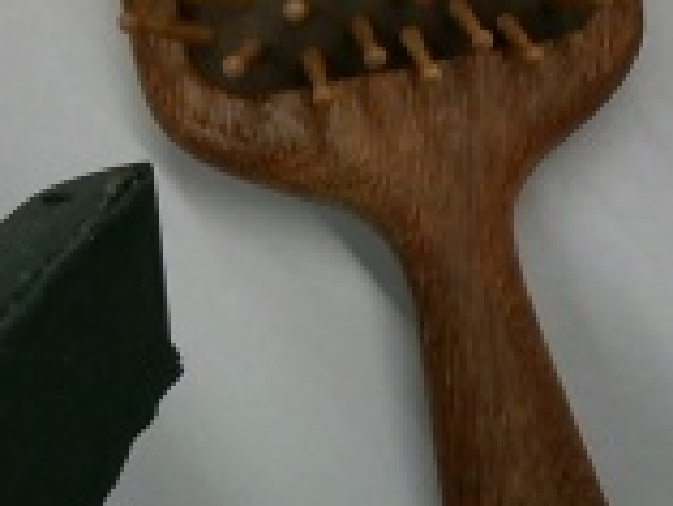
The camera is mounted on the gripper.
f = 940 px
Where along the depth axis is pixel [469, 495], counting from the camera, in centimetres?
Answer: 12.6 centimetres.
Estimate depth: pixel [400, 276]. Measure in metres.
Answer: 0.148 metres.
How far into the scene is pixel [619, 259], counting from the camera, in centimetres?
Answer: 14.8 centimetres.
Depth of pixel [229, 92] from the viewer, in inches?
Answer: 5.5 inches.
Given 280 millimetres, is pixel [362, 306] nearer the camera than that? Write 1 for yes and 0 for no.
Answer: 1
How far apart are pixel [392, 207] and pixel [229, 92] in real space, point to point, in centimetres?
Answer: 3.0 centimetres.
